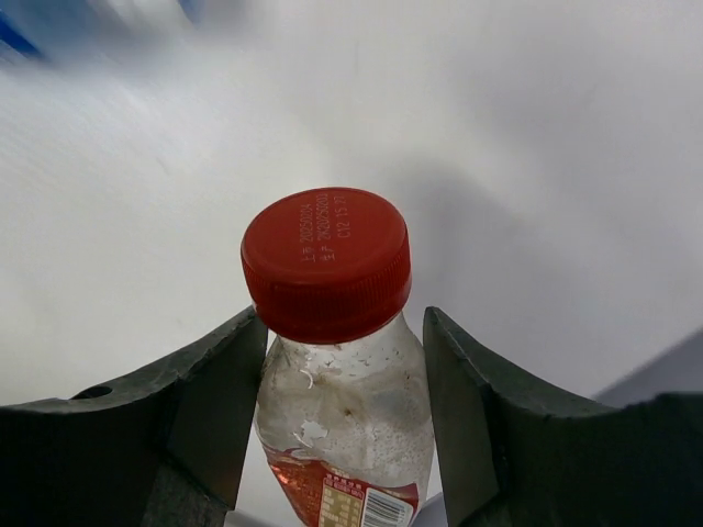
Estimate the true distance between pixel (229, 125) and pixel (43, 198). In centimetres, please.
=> approx. 10.9 centimetres
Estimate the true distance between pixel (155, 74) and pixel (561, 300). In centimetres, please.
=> approx. 22.4 centimetres
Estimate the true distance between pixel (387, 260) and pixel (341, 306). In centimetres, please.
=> approx. 1.5 centimetres
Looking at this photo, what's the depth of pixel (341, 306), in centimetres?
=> approx. 9.7 centimetres
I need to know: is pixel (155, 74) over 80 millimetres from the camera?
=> yep
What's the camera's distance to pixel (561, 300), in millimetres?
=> approx. 229 millimetres
